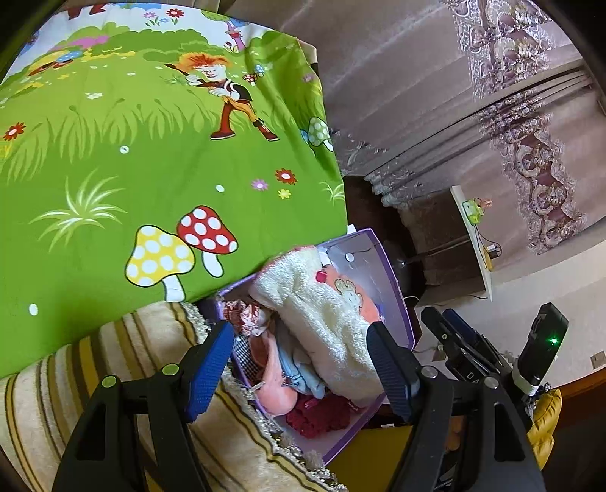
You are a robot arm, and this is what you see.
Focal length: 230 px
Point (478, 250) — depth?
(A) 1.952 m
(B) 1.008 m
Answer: B
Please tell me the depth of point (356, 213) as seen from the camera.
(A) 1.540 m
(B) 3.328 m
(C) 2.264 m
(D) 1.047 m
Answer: A
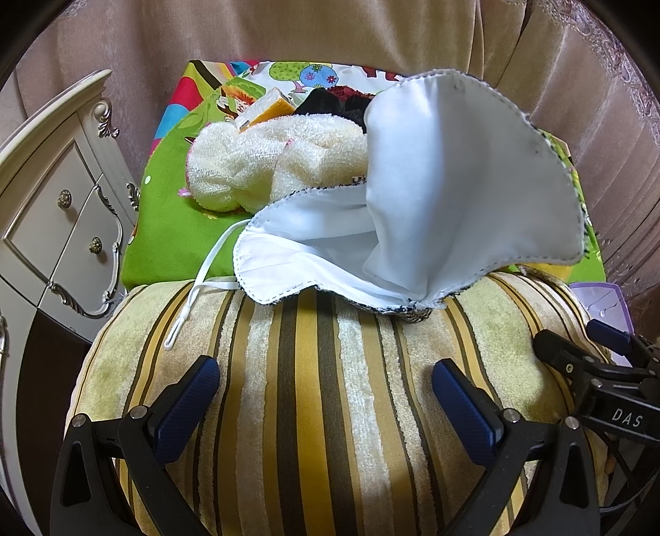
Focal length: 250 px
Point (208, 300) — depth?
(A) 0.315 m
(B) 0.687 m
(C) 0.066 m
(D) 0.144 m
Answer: D
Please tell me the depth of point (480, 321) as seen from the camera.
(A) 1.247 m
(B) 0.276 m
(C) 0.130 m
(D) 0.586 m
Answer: C
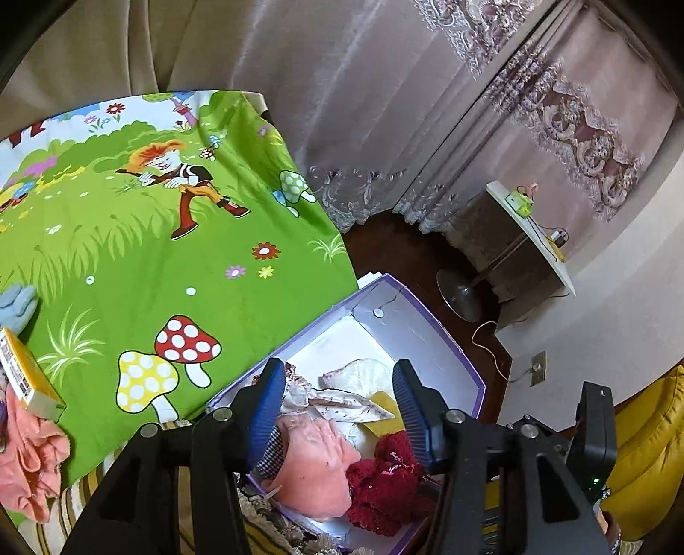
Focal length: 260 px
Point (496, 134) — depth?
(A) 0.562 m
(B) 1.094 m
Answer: B
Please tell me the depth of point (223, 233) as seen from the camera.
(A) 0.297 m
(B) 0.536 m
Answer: A
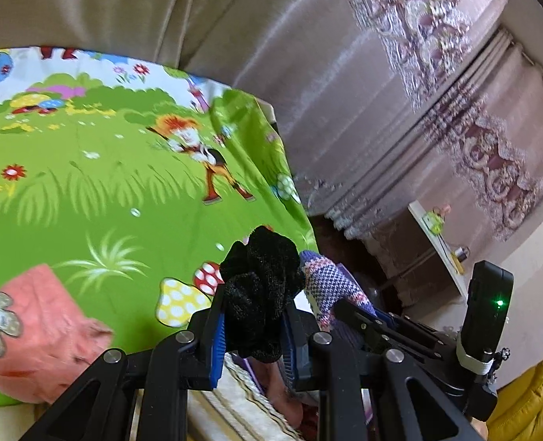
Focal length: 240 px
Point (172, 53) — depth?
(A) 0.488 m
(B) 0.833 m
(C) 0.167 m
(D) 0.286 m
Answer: A
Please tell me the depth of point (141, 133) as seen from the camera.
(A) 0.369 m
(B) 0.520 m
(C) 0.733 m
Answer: A
